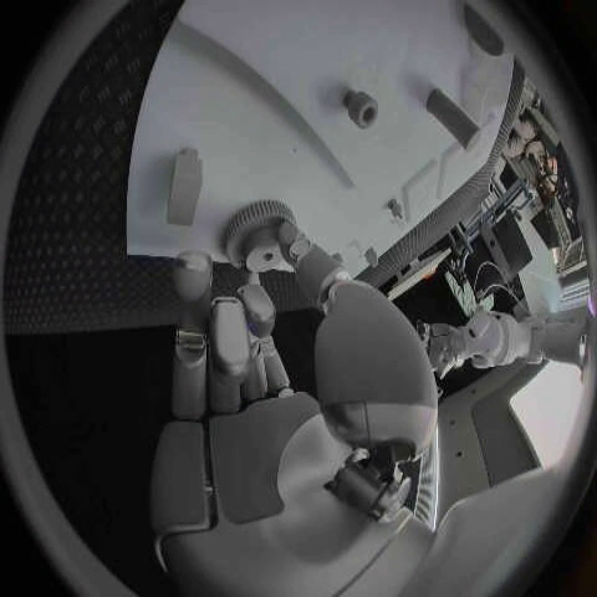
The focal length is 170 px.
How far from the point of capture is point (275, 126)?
0.233 feet

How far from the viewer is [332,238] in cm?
19.3

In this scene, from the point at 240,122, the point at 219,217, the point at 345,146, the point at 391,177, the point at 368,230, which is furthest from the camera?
the point at 368,230

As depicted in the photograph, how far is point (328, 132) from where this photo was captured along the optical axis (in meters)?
0.07

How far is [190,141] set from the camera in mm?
58

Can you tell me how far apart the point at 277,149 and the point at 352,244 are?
0.565 feet

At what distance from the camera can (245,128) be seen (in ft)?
0.22

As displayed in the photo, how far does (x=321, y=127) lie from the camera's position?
6.9cm

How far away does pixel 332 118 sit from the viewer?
0.07 metres

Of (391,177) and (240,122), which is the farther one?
(391,177)

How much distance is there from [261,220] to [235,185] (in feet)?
0.09

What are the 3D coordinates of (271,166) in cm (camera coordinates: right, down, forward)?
(-1.4, -6.5, 9.1)

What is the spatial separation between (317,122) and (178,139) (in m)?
0.07

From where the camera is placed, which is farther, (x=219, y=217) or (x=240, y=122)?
(x=219, y=217)

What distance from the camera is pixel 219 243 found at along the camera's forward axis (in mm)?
124

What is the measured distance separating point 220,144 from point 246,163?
0.02 meters

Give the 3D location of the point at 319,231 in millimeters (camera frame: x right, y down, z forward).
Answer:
(26, -56, 172)

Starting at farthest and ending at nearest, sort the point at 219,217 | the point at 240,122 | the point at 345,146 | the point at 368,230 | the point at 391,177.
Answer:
the point at 368,230 → the point at 391,177 → the point at 219,217 → the point at 345,146 → the point at 240,122

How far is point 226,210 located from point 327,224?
10.3 cm

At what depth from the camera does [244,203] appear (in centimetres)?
10.5

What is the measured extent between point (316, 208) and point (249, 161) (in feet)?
0.24

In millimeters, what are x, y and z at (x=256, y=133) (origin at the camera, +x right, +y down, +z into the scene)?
(-20, -69, 71)

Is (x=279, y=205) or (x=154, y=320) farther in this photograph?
(x=154, y=320)
